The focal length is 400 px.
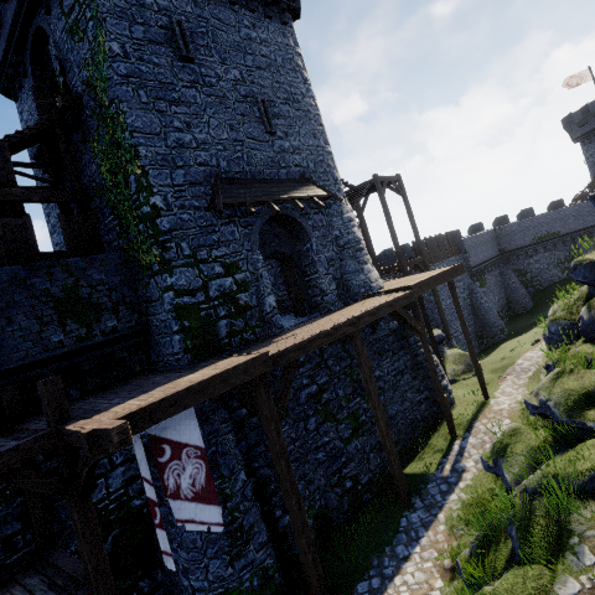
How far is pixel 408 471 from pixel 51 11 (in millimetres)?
20468

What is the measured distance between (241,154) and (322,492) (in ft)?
38.1

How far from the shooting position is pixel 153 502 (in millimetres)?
7538

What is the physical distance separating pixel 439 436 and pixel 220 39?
57.6ft

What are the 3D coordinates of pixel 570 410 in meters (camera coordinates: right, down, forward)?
(6.45, 2.62, 9.63)

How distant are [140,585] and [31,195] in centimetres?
1203

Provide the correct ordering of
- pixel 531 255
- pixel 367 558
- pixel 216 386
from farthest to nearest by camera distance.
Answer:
pixel 531 255
pixel 367 558
pixel 216 386

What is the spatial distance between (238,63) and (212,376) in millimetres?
12584

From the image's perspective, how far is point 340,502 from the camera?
13.0 m

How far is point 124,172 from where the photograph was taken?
11868mm

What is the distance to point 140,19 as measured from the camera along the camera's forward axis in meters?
12.2

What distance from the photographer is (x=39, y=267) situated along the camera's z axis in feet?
36.1

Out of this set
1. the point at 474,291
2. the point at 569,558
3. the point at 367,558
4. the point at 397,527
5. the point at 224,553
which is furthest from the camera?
the point at 474,291

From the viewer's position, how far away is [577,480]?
7.69 metres

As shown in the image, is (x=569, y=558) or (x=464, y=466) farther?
(x=464, y=466)

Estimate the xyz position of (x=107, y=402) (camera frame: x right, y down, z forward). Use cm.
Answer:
(-438, 235, 947)

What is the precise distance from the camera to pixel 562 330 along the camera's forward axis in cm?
1371

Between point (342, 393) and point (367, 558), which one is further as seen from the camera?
point (342, 393)

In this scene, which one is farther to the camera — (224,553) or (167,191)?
(167,191)

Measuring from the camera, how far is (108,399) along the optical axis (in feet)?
32.0

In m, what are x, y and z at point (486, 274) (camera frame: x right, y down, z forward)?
(17.77, -2.31, 37.12)

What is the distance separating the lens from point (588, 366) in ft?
36.0

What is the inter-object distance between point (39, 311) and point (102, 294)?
1.73m
